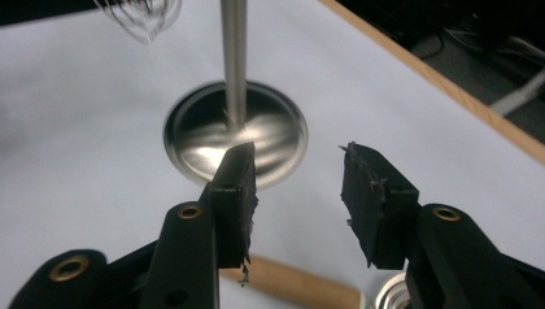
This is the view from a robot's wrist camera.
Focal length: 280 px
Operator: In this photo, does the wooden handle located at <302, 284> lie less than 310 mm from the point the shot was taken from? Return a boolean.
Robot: True
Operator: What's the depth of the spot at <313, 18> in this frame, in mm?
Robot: Approximately 436 mm.
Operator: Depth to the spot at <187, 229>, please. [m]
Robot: Approximately 0.064 m.
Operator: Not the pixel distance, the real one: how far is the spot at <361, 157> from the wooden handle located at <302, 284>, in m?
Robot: Approximately 0.142 m.
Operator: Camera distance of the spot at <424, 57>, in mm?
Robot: Approximately 1525 mm.
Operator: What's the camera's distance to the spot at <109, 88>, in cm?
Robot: Approximately 31.6 cm.
